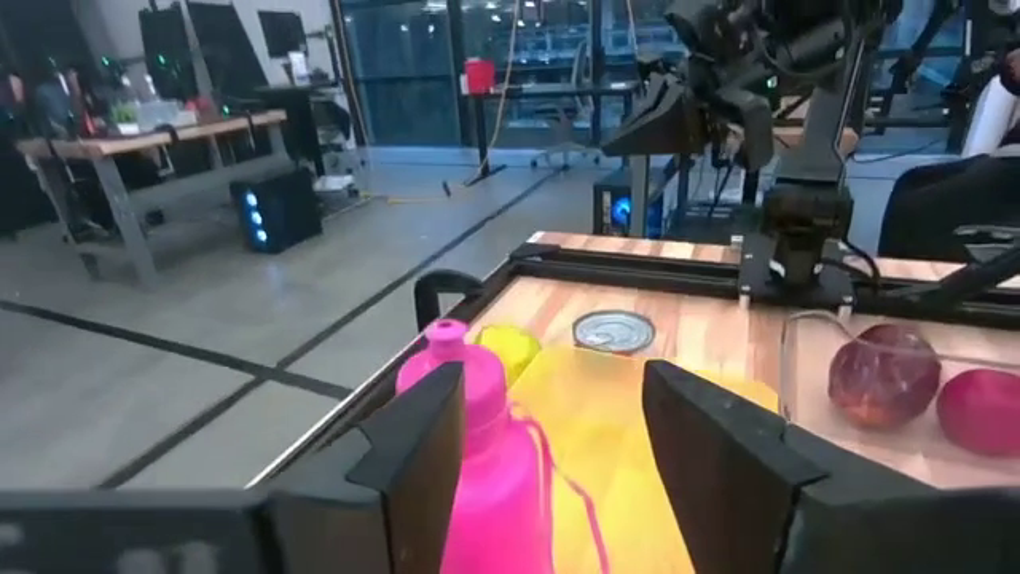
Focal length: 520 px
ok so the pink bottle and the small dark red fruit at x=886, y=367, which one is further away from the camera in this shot The small dark red fruit.
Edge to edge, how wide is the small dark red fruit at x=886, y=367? ~8.4 cm.
